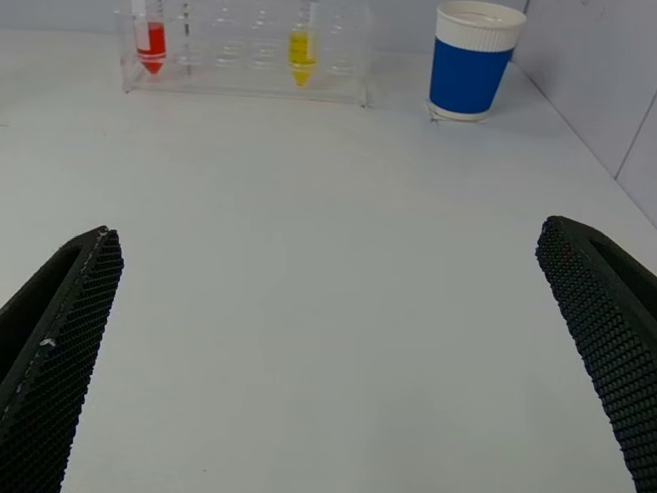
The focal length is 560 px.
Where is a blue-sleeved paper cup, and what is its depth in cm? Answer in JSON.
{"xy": [477, 32], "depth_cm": 45.9}
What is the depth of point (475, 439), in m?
0.244
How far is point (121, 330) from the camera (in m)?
0.285
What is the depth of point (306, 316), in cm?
30.0
